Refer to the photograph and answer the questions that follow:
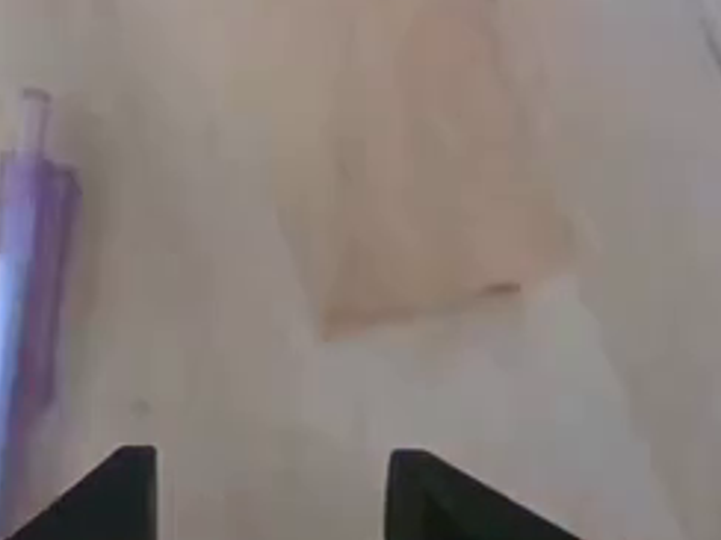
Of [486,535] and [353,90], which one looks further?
[353,90]

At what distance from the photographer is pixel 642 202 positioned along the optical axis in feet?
0.559

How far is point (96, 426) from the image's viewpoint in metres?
0.156

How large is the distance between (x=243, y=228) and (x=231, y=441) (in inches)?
1.45

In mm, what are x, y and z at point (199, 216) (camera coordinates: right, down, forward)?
(-29, -9, 167)

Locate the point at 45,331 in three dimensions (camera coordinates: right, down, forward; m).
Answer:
(-0.055, 0.011, 0.160)

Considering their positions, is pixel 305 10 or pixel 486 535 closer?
pixel 486 535

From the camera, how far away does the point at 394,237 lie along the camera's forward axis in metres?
0.167

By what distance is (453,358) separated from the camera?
0.162m

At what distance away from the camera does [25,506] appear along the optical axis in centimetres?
15.3

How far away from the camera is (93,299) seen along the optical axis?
6.39 inches

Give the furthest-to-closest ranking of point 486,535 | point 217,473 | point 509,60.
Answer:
1. point 509,60
2. point 217,473
3. point 486,535

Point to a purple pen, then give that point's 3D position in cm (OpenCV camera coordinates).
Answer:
(7, 358), at (-6.1, 1.5, 15.7)

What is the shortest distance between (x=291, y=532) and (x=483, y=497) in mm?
67

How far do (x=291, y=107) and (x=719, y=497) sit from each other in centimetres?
9.4

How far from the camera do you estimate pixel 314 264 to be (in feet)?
0.543

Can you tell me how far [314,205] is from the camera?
16.8 cm

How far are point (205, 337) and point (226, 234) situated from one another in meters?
0.019
